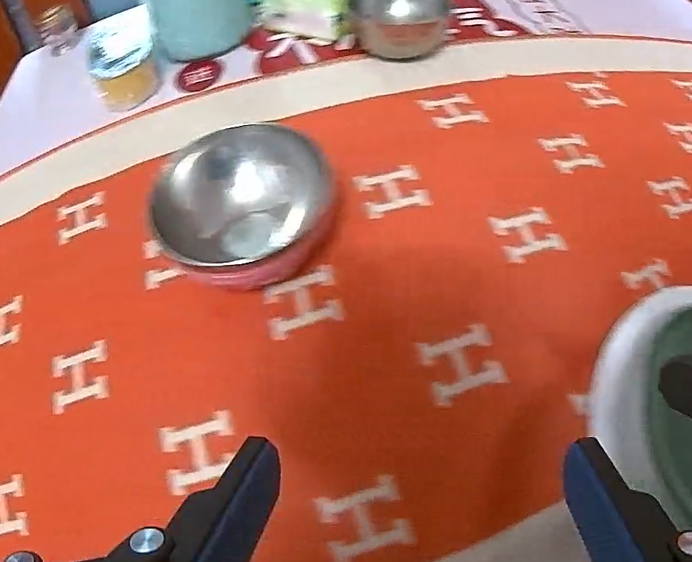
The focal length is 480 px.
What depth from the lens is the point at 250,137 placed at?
33.0 centimetres

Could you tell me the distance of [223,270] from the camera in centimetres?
27.1

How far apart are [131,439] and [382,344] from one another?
18.0 centimetres

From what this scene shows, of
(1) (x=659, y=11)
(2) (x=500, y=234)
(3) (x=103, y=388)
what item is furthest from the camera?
(1) (x=659, y=11)

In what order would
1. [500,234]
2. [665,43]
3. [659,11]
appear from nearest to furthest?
[500,234], [665,43], [659,11]

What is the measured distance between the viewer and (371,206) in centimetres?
36.8

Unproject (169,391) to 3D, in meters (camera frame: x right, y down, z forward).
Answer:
(-0.119, 0.070, 0.300)

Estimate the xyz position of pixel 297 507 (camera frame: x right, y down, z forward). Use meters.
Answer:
(-0.032, 0.131, 0.260)

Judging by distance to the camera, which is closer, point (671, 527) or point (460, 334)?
point (671, 527)

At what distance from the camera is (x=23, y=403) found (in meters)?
0.299

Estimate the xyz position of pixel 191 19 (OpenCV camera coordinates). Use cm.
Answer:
(-17.3, -27.8, 44.3)

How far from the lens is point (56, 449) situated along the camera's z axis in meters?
0.281

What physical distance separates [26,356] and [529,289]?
0.389 meters

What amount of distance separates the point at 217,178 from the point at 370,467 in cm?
21.6

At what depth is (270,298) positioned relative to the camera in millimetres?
331

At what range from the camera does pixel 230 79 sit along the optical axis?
0.468 metres

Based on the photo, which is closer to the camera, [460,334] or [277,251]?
[277,251]

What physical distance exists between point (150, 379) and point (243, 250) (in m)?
0.108

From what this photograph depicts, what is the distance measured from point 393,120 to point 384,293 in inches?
7.04

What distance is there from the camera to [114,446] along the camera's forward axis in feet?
0.925

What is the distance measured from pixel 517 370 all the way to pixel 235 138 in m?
0.251

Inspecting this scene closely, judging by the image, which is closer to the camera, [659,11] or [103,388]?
[103,388]

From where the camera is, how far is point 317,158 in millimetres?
312
